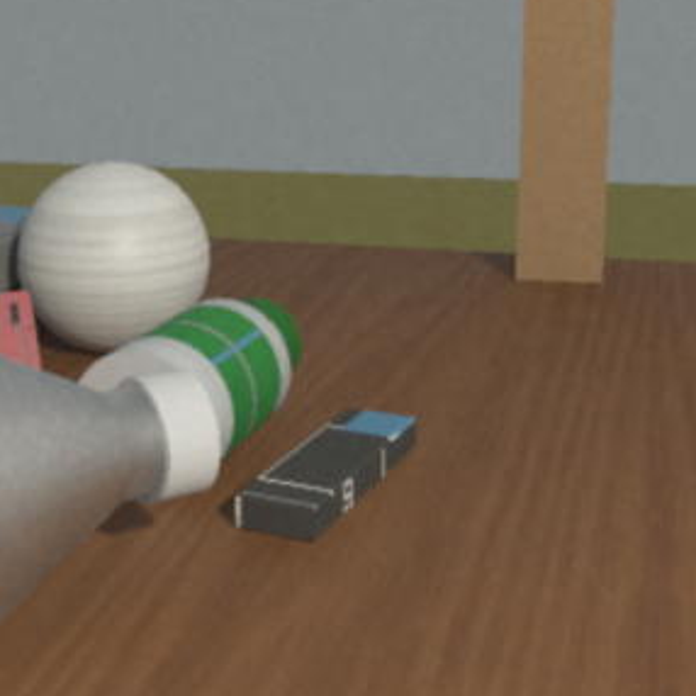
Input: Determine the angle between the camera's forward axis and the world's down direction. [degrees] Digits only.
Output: 73
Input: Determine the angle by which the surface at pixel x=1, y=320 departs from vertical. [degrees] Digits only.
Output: 90
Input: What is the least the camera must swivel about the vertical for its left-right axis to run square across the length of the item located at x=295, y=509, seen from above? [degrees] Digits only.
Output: 23
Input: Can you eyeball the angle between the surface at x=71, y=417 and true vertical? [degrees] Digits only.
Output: 38
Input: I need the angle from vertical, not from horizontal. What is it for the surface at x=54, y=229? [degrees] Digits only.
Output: 27
